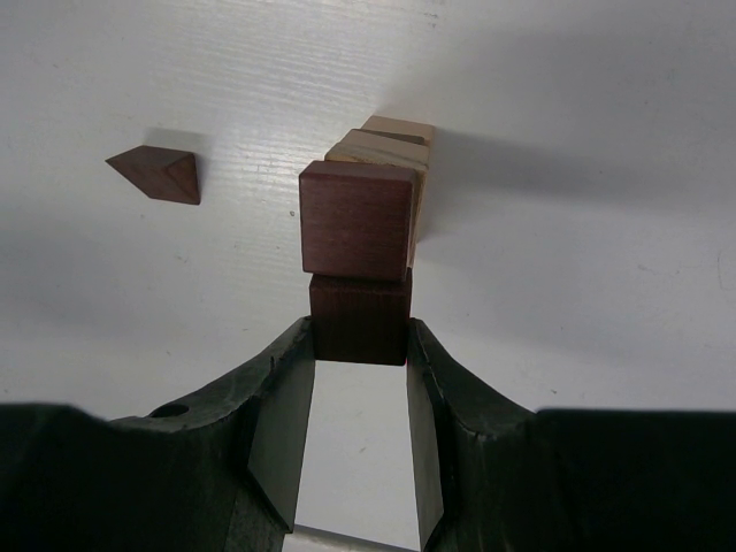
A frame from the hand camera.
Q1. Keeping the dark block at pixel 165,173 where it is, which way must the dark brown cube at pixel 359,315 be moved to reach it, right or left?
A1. left

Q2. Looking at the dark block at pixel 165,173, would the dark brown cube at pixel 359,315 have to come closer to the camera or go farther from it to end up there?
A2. farther

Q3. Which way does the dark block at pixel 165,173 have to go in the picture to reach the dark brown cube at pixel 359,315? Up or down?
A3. down

